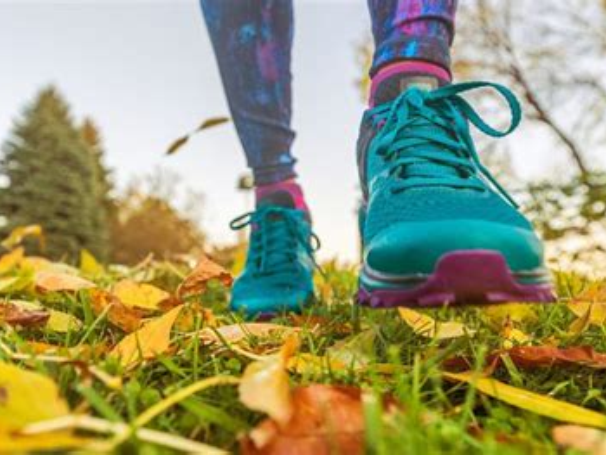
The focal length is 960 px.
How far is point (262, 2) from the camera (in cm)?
75.9
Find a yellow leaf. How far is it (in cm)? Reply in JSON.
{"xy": [541, 403], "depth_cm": 40.7}
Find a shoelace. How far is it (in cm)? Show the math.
Position in the image: (437, 137)
Edges: (371, 146), (515, 128)
Size in the image = sqrt((515 - 371)**2 + (146 - 128)**2) = 145 px
Physical size ~ 8.5 cm
Depth = focal length * physical size / size in the image = 960 * 8.5 / 145 = 56.3 cm
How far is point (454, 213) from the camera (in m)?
0.507
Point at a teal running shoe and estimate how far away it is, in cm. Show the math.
Position in the image: (440, 208)
Edges: (404, 92), (471, 301)
Size in the image = sqrt((471 - 404)**2 + (301 - 92)**2) = 219 px
Physical size ~ 11.8 cm
Depth = focal length * physical size / size in the image = 960 * 11.8 / 219 = 51.7 cm
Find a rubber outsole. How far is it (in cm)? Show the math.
Position in the image: (461, 284)
Edges: (357, 293), (547, 282)
Size in the image = sqrt((547 - 357)**2 + (293 - 282)**2) = 190 px
Physical size ~ 9.5 cm
Depth = focal length * physical size / size in the image = 960 * 9.5 / 190 = 48.0 cm
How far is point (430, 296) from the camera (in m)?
0.482
